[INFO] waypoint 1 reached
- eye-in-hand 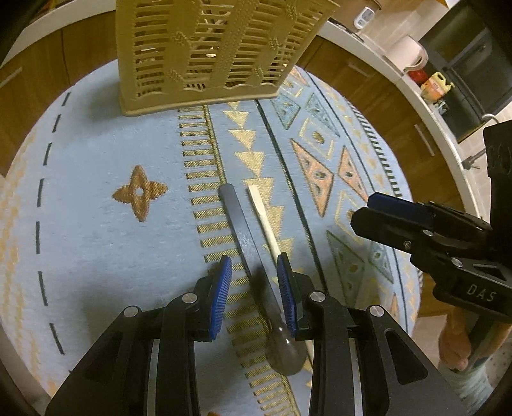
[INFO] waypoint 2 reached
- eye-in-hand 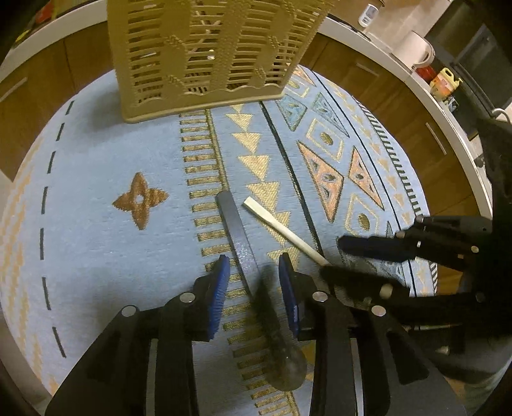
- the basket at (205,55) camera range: 11.4 cm
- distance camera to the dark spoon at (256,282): 12.9 cm
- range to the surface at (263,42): 12.0 cm
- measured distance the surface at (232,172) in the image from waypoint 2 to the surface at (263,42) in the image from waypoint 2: 11.9 cm
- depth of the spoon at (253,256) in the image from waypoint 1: 14.2 cm
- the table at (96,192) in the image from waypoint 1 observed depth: 11.2 cm
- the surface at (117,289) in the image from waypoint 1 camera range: 9.9 cm
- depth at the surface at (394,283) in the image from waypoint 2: 8.4 cm
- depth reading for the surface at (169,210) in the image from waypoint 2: 12.9 cm
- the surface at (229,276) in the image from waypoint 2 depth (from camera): 12.5 cm
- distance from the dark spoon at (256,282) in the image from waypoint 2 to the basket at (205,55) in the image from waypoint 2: 17.6 cm
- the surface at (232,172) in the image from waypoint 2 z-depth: 15.4 cm
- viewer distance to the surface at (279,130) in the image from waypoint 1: 19.5 cm
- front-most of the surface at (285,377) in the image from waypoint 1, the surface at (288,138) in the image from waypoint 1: The surface at (285,377) in the image from waypoint 1
